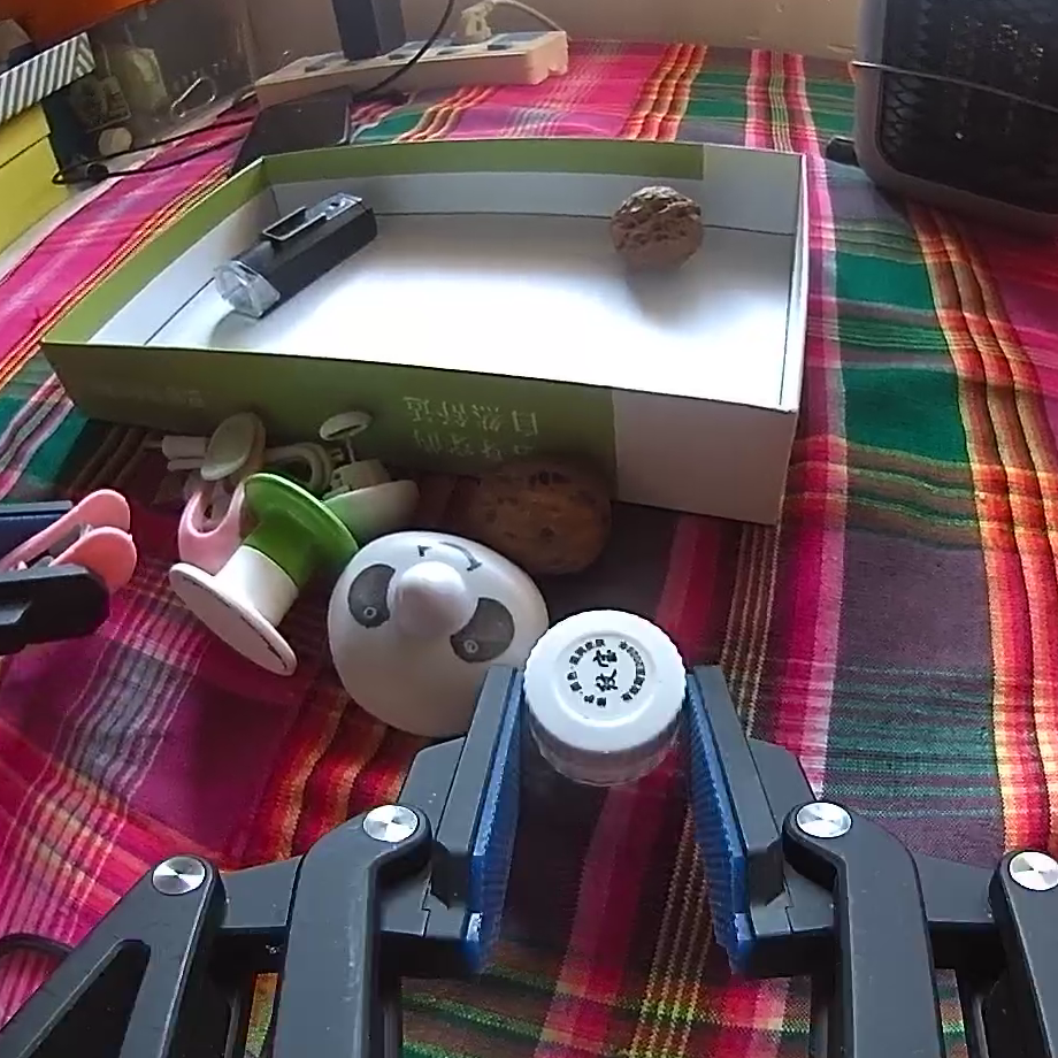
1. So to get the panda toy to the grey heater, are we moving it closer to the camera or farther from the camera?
farther
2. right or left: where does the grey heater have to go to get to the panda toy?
left
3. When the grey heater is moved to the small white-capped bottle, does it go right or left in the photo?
left
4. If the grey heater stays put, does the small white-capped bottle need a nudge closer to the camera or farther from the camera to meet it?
farther
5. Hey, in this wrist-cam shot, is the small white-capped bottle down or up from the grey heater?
down
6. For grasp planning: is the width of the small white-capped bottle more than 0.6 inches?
yes
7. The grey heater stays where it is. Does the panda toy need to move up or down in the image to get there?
up
